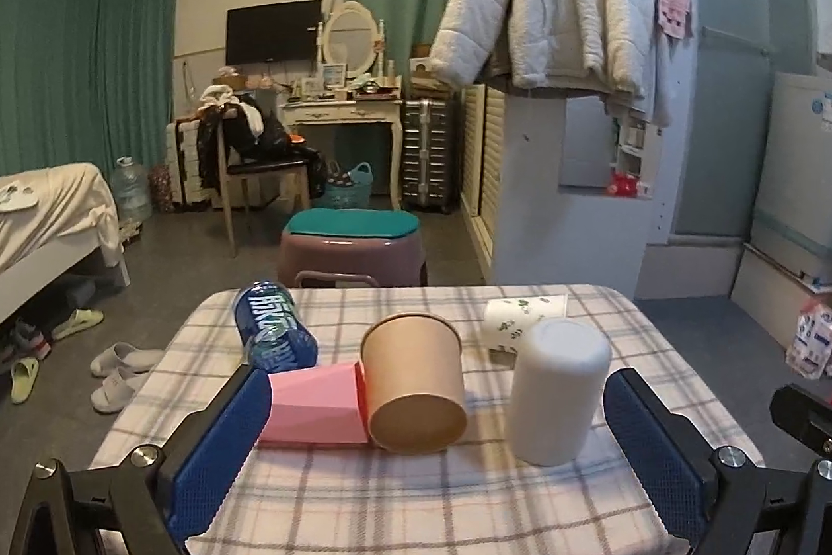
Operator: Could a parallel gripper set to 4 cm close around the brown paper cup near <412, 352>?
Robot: No
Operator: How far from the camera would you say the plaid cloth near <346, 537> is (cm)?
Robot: 21.9 cm from the camera.
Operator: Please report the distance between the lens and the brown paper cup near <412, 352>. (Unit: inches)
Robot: Somewhere near 11.8 in.
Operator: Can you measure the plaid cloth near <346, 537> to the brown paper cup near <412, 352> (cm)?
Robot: It's about 14.7 cm.
